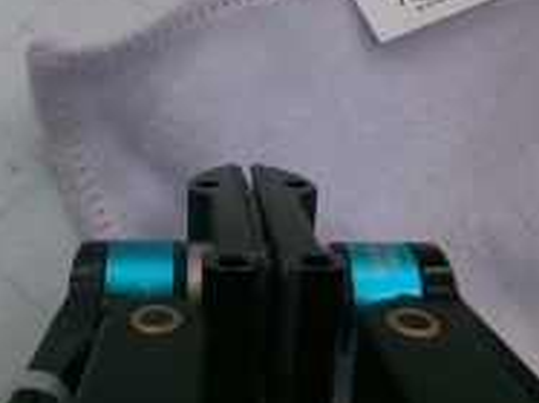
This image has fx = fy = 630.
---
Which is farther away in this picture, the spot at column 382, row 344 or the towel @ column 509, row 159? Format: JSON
{"answer": "towel @ column 509, row 159"}

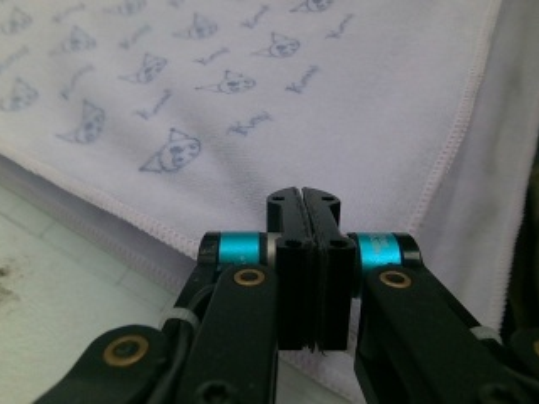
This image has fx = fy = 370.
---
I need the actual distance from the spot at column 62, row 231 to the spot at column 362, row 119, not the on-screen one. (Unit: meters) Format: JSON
{"answer_m": 0.157}

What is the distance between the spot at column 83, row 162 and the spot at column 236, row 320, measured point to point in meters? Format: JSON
{"answer_m": 0.156}

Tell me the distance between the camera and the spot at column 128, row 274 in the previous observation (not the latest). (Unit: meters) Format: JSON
{"answer_m": 0.081}

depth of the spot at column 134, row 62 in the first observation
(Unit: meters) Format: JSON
{"answer_m": 0.121}

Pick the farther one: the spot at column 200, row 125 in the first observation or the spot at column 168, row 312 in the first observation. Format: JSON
{"answer": "spot at column 200, row 125 in the first observation"}

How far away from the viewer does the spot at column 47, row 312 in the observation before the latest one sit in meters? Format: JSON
{"answer_m": 0.105}

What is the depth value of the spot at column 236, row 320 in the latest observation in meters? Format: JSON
{"answer_m": 0.061}

